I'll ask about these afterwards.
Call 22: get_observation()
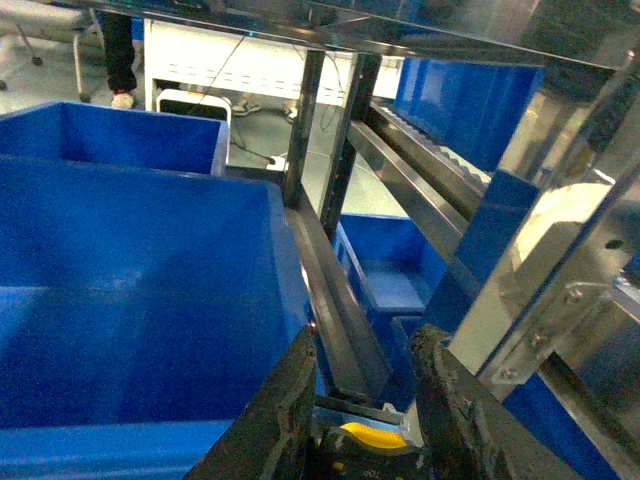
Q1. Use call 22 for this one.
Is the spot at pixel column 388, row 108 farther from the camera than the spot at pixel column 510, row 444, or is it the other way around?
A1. The spot at pixel column 388, row 108.

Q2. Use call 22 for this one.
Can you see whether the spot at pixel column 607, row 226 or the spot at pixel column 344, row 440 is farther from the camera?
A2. The spot at pixel column 607, row 226.

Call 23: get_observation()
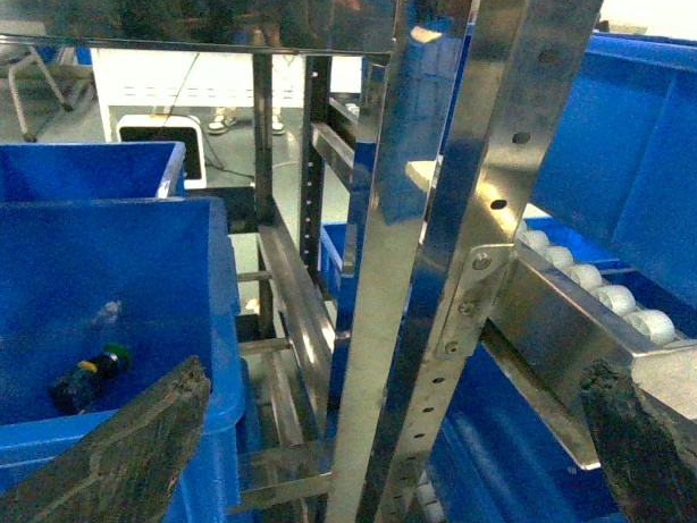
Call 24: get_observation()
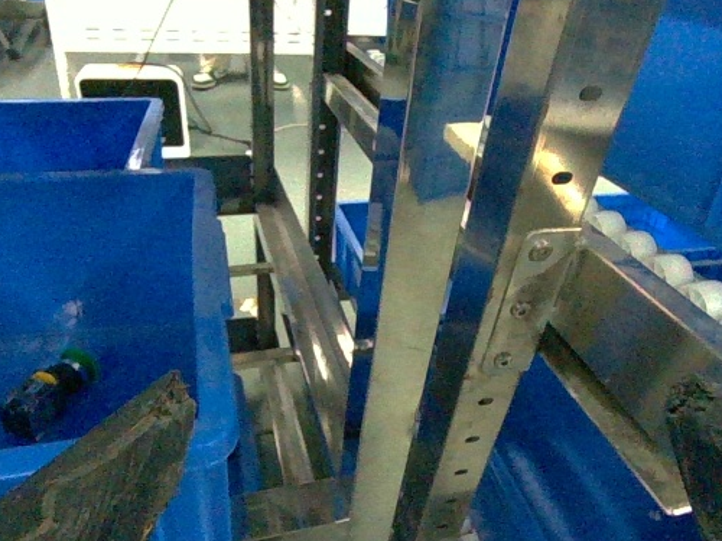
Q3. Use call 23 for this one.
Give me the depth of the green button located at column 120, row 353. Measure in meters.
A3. 0.516 m.

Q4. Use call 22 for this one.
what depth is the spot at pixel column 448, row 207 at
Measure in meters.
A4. 0.491 m.

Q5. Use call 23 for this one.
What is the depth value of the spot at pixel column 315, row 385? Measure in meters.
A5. 0.576 m.

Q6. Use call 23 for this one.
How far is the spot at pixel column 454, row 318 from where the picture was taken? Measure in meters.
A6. 0.388 m.

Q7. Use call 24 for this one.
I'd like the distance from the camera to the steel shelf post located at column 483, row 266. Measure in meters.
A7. 0.369 m.

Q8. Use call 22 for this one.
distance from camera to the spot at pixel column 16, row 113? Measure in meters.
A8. 0.681 m.

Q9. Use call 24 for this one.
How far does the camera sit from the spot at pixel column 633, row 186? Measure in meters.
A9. 0.477 m.

